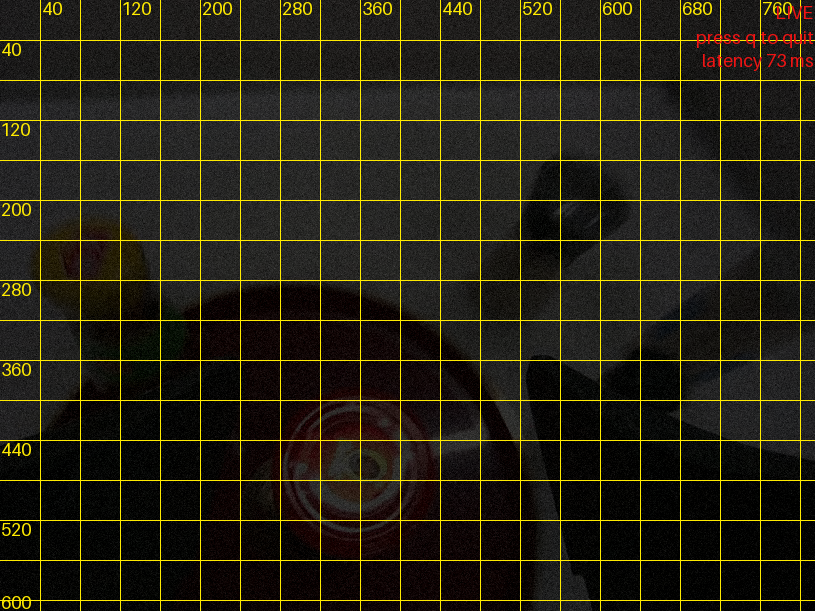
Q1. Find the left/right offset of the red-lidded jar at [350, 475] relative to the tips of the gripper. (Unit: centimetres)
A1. 1.4 centimetres left

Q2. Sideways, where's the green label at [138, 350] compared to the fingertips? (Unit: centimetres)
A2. 9.4 centimetres left

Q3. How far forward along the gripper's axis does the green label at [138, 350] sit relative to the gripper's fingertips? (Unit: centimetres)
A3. About 2.6 centimetres

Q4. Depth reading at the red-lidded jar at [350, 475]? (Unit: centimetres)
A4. About 19.5 centimetres

